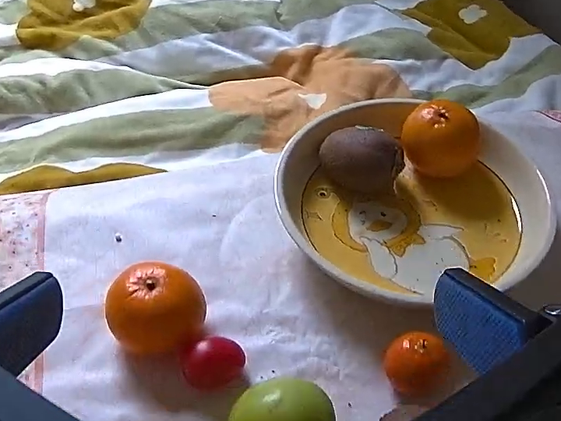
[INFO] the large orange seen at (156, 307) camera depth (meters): 0.304
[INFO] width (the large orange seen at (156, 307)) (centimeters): 5.8
